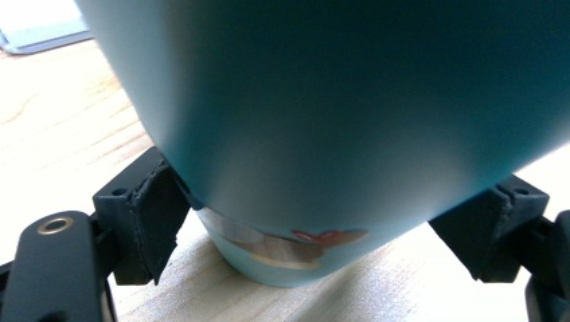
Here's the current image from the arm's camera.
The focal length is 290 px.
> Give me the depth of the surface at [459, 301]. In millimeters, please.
110 mm
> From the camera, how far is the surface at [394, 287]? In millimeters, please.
110 mm
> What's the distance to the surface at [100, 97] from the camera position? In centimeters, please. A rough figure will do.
15 cm
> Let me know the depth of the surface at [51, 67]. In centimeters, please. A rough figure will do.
15 cm
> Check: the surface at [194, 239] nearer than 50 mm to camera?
no
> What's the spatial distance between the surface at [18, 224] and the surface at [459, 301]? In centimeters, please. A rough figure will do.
17 cm
